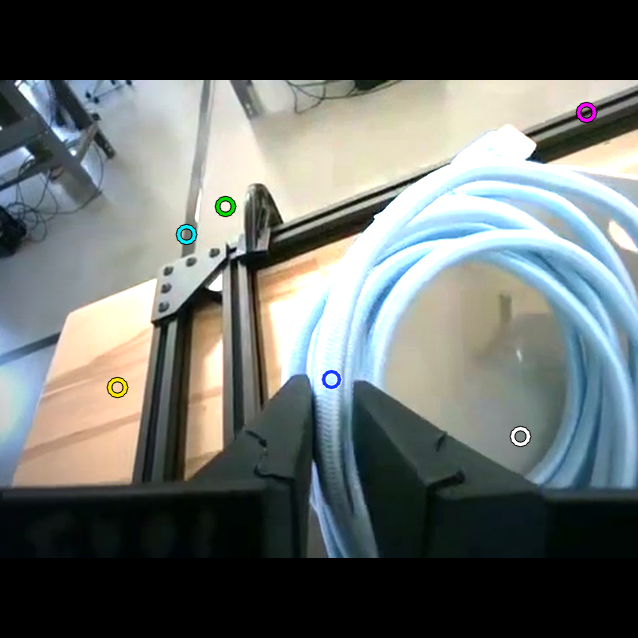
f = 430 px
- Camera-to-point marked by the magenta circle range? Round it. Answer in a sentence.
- Its depth is about 30 cm.
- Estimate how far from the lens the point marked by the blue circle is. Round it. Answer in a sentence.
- It's roughly 11 cm from the lens.
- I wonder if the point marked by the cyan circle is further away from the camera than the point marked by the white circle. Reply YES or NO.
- YES
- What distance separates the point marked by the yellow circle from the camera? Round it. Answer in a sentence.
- Its depth is about 30 cm.
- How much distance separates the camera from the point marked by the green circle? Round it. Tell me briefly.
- Looks like 213 cm.
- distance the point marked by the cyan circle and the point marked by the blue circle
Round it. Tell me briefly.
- Best guess: 213 cm.
